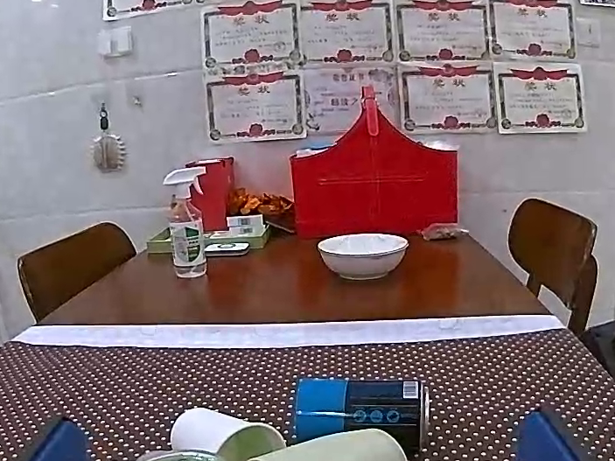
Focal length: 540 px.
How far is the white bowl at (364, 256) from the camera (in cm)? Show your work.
True span: about 15.1 cm
Edges: (320, 256), (403, 256)
Span in pixels = 403 - 320 = 83 px
Distance from the camera = focal length * true span / span in pixels = 540 * 15.1 / 83 = 98.2 cm
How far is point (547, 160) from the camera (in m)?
1.444
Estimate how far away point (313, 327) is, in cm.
75.0
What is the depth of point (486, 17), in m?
1.353
